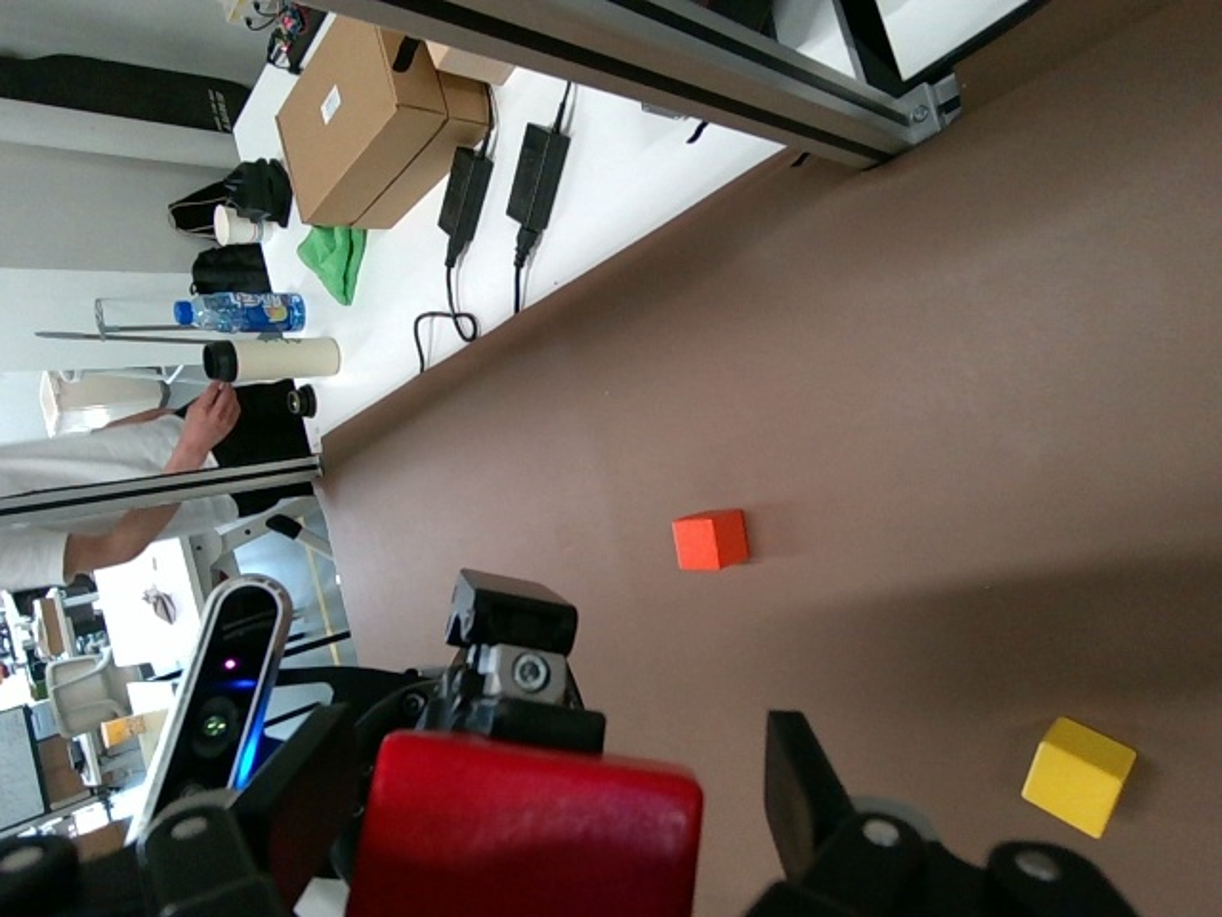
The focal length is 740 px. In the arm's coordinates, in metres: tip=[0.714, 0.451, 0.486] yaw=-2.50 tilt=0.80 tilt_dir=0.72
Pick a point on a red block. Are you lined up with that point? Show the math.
Red block: at (526, 841)
Where the gripper would land, going straight down: (567, 731)
Offset right in the picture ≈ 0.014 m (measured parallel to the ground, though from here the point appears left of the landing spot)
Offset up in the picture ≈ -0.008 m
Picture right, in the arm's axes = (cos(yaw), sin(yaw)) = (cos(-2.50), sin(-2.50)) = (-0.801, -0.598)
Picture up, in the arm's axes = (-sin(yaw), cos(yaw)) = (0.598, -0.801)
Move = offset right × picture right + offset up × picture up = 0.014 × (-0.801, -0.598) + (-0.008) × (0.598, -0.801) = (-0.016, -0.002) m
New position = tip + move = (0.714, 0.451) + (-0.016, -0.002) = (0.698, 0.449) m
Length of the move = √((-0.016)² + (-0.002)²) = 0.016 m
Lined up (within 0.02 m)? 0.016 < 0.02, so yes
